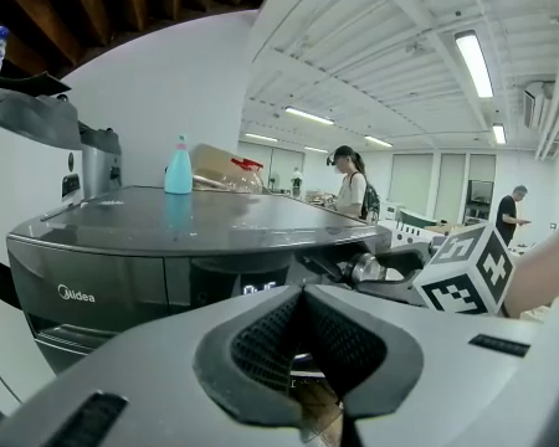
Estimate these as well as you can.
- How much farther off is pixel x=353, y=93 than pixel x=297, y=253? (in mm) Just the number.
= 2369
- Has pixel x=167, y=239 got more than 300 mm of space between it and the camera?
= No
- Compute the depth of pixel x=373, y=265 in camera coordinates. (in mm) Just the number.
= 285
